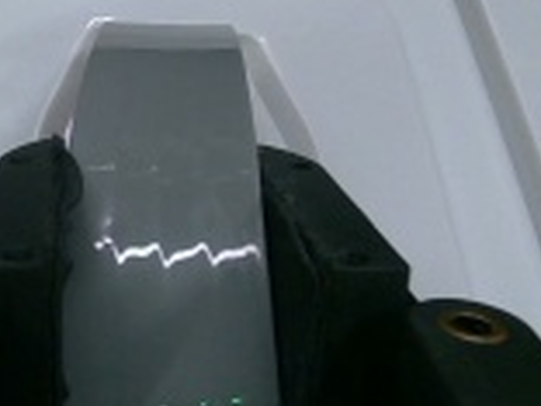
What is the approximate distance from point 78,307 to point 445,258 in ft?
0.36

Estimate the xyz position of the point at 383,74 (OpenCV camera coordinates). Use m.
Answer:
(0.027, -0.032, 0.198)

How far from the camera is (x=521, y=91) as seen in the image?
0.664 ft

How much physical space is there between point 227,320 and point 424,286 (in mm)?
93

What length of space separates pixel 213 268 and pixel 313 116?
0.10m

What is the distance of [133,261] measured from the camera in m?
0.09

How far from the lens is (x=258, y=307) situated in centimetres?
9.3

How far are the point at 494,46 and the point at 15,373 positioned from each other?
0.545ft

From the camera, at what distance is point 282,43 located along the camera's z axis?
19.4 centimetres

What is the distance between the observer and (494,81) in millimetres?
206

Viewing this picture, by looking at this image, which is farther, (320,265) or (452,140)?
(452,140)

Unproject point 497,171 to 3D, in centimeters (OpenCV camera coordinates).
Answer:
(5.2, -0.8, 19.7)

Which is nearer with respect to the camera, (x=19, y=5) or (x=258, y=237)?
(x=258, y=237)

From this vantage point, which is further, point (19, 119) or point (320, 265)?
point (19, 119)

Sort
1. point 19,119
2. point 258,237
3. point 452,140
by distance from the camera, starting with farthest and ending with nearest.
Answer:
point 452,140 > point 19,119 > point 258,237

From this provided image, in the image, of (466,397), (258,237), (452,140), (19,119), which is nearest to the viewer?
(466,397)

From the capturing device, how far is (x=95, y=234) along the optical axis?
92mm

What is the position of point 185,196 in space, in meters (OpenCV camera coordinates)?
(-0.011, -0.001, 0.097)

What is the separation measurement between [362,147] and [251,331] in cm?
10.2

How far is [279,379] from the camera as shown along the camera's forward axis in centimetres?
9.1

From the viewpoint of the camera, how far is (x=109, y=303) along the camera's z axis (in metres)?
0.09

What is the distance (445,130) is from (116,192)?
0.391ft

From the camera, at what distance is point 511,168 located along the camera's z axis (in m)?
0.20
